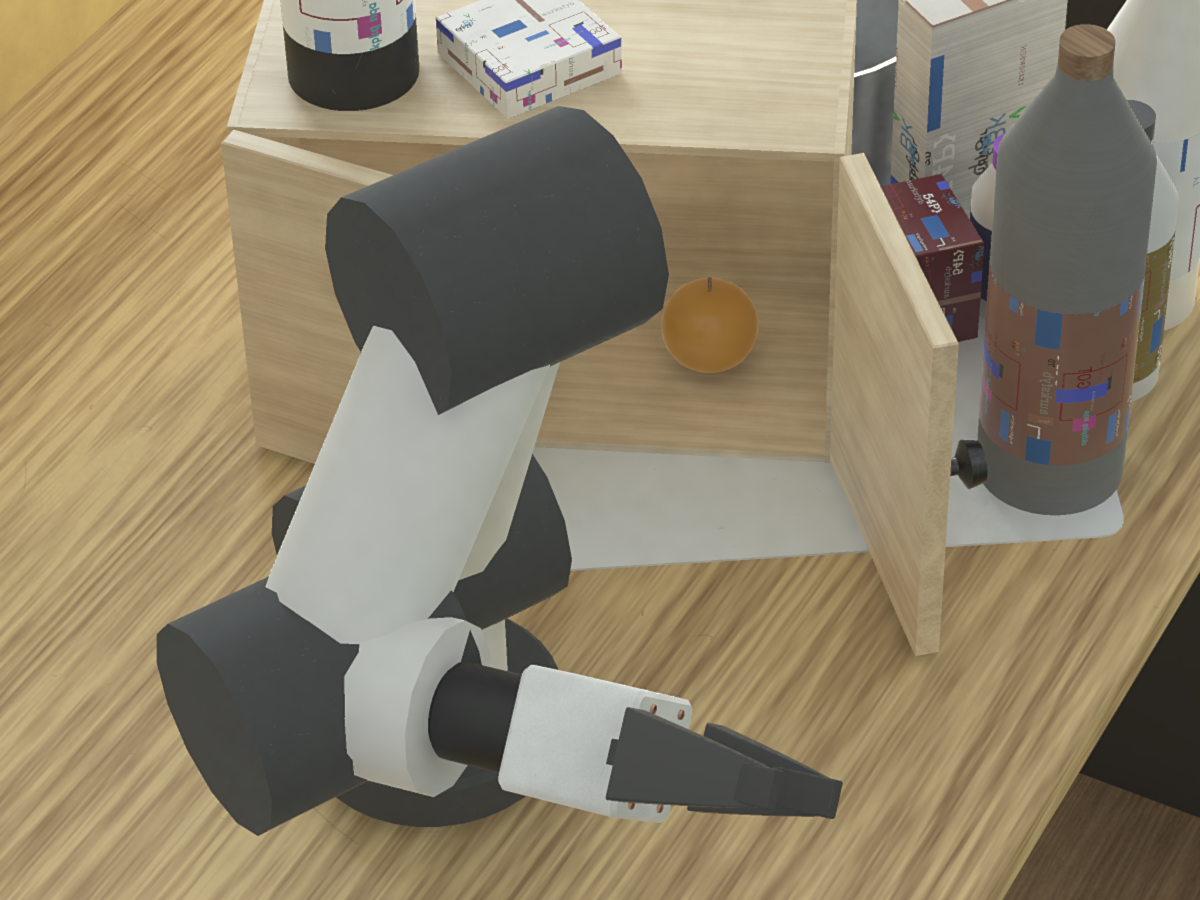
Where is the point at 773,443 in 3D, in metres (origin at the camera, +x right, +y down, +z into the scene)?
(0.105, -0.004, 2.104)

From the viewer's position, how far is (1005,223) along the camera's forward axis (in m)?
1.945

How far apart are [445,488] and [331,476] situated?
5.5cm

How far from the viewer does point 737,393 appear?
7.015ft

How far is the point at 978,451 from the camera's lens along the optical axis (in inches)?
75.31

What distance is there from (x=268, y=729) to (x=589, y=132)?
1.019 feet

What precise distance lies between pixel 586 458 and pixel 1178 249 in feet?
1.271

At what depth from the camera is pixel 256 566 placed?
2044 millimetres

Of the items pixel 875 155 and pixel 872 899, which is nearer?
pixel 872 899

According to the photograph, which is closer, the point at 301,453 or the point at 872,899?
the point at 872,899

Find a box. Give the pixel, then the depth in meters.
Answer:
[528, 50], 1.976 meters

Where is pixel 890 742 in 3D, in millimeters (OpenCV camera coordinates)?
(161, 162, 1930)

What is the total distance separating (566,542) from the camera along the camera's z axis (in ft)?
5.995

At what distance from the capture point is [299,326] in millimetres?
2030

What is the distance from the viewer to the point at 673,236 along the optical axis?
7.195 ft

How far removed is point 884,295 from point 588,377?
30.4 cm

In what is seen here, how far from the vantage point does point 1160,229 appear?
204.9cm
